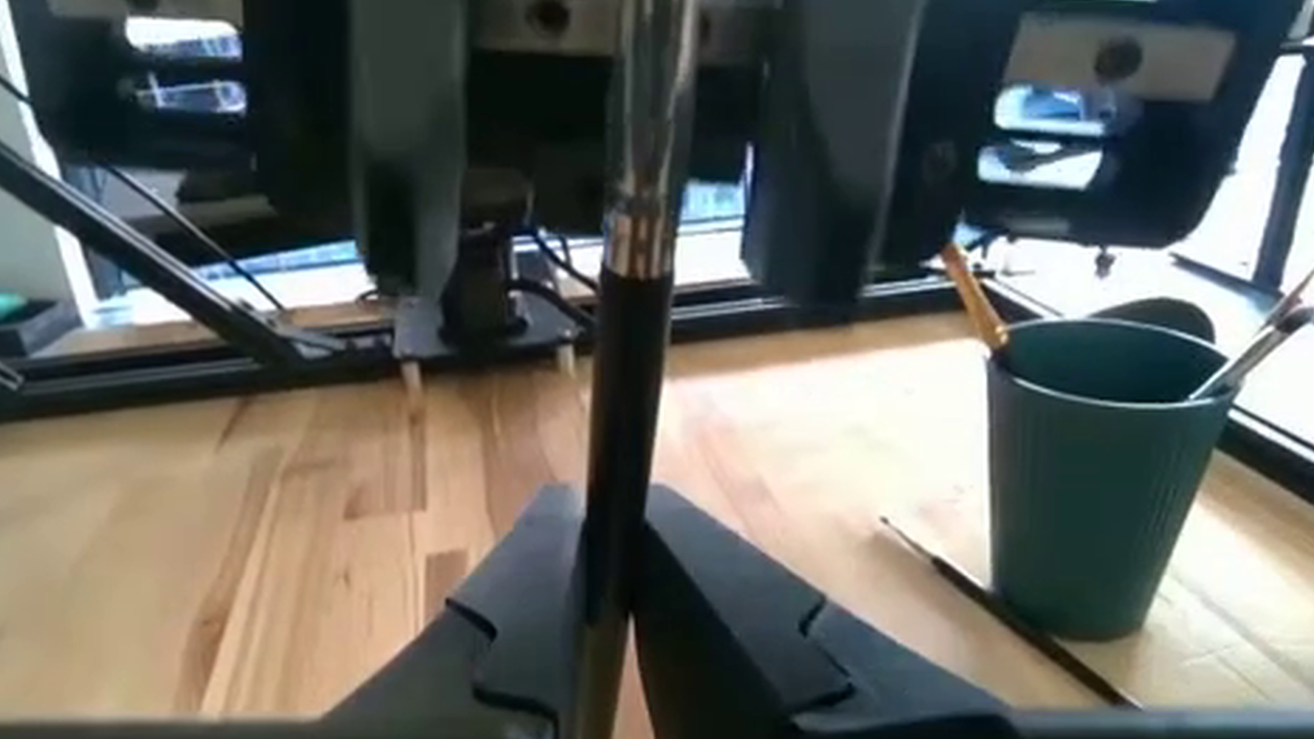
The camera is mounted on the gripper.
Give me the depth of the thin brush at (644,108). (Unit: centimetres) 8.0 centimetres.
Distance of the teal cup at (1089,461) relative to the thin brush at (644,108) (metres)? 0.304 metres.
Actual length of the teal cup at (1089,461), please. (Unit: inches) 4.9 inches.
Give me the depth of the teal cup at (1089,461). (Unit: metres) 0.315 metres.
